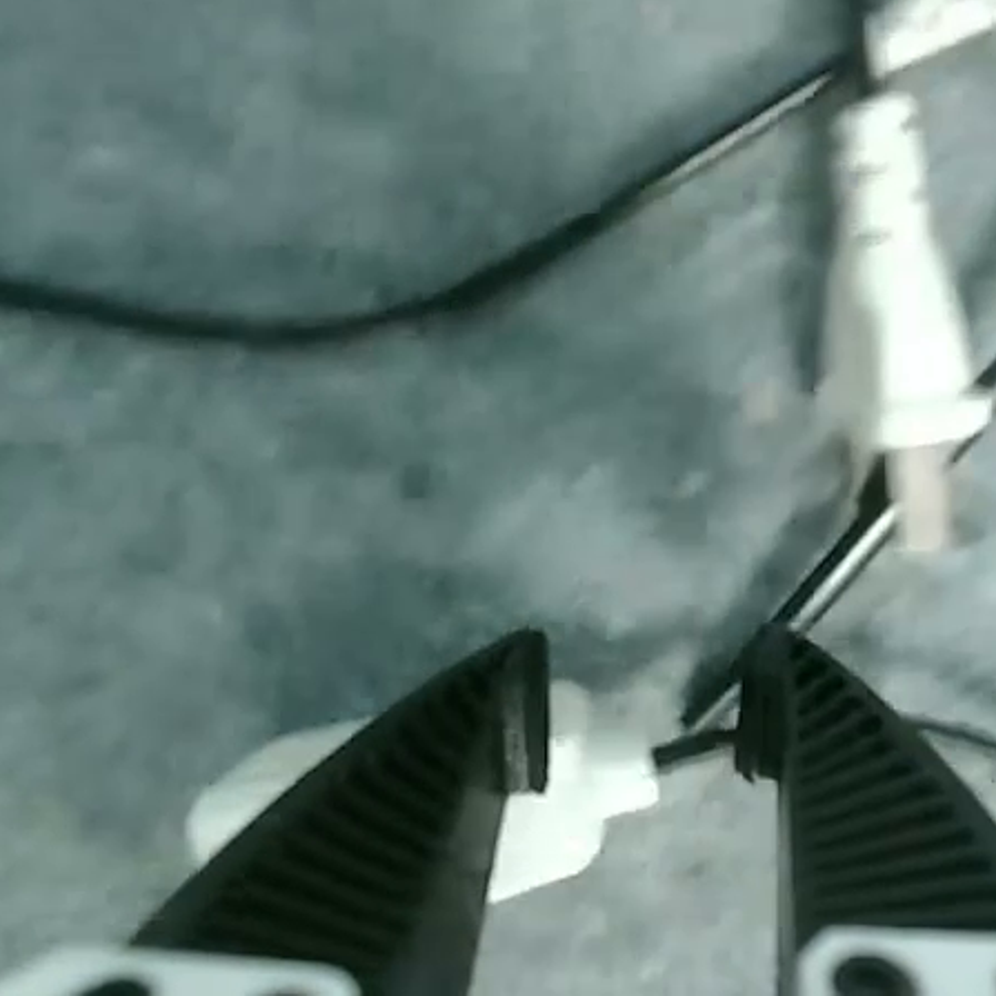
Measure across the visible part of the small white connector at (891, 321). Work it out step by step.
True span ≈ 5.5 cm
Edges: (840, 119), (947, 541)
Span in the image = √((947 - 840)² + (541 - 119)²) = 435 px
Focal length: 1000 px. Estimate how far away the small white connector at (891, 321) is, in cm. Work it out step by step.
Depth = focal length · true span / span in the image = 1000 · 5.5 / 435 = 12.6 cm
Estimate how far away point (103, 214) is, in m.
0.135
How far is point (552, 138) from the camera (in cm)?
13.0
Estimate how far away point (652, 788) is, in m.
0.145
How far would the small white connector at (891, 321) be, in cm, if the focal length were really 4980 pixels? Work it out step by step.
Depth = focal length · true span / span in the image = 4980 · 5.5 / 435 = 63.0 cm
